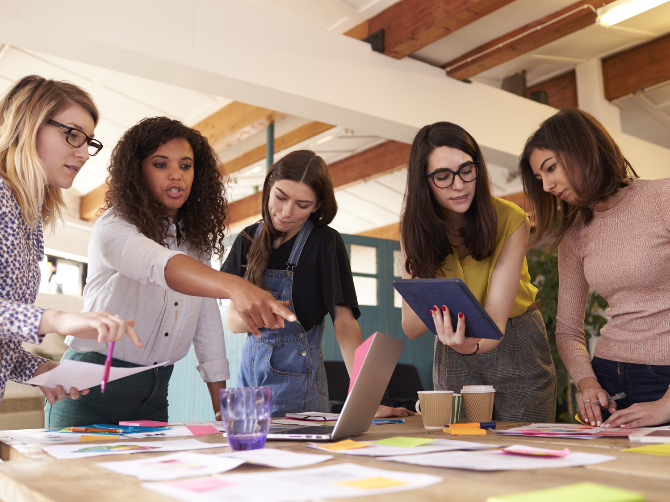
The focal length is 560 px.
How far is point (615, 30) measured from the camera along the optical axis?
4765mm

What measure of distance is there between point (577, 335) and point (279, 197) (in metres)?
1.04

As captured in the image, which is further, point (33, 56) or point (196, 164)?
point (33, 56)

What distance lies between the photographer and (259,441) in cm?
89

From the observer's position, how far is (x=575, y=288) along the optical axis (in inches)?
65.8

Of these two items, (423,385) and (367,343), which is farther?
(423,385)

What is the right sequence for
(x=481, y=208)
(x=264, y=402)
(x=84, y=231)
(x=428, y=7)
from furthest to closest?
1. (x=84, y=231)
2. (x=428, y=7)
3. (x=481, y=208)
4. (x=264, y=402)

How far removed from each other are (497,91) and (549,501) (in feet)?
15.5

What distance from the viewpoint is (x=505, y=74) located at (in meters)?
5.49

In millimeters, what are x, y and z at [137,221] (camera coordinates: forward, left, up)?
(1589, 558, 82)

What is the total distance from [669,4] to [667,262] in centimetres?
388

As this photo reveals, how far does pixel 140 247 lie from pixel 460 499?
108 cm

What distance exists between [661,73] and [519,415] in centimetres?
460

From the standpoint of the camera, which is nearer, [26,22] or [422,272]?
[422,272]

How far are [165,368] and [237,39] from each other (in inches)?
94.7

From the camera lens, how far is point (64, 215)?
7.31 m

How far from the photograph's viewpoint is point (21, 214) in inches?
47.0

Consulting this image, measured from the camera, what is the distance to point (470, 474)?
0.66 m

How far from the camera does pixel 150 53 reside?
10.0 ft

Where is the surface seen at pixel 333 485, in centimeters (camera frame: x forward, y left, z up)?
(60, 0, -25)

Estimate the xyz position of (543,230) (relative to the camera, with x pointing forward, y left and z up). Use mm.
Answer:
(1746, -656, 63)

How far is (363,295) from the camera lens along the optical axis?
5.19 meters

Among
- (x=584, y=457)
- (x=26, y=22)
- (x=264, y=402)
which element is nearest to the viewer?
(x=584, y=457)
